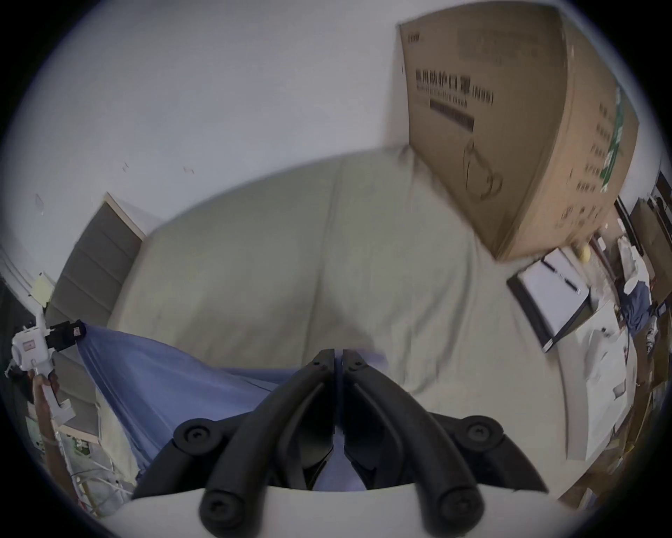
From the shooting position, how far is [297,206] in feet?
1.787

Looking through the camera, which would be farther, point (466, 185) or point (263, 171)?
point (263, 171)

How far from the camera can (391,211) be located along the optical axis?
46.1 centimetres

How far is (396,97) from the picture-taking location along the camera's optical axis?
524mm

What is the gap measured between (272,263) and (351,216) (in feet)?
0.719

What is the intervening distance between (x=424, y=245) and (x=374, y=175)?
0.994 ft

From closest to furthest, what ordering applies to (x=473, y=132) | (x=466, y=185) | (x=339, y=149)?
(x=473, y=132) → (x=466, y=185) → (x=339, y=149)

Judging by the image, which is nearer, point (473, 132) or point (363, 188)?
point (473, 132)

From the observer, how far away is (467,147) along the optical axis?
33.4cm

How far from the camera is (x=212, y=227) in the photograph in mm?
601

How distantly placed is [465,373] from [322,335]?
9.76 inches

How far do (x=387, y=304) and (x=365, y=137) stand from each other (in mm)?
648

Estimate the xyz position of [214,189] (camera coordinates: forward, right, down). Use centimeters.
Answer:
(73.6, -54.3, -35.7)

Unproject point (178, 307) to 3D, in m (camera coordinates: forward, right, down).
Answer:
(0.434, -0.434, 0.104)

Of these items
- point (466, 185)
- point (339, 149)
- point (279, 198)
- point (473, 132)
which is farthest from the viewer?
point (339, 149)

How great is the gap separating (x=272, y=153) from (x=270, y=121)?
0.433 feet

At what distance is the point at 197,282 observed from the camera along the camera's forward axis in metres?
0.467

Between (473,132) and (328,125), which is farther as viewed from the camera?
(328,125)

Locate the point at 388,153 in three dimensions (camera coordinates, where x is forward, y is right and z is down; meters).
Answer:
(0.639, 0.193, -0.425)

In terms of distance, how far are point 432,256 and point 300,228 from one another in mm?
318

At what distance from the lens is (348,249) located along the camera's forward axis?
422 mm

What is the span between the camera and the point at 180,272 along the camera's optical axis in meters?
0.511

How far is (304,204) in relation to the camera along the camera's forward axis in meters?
0.544
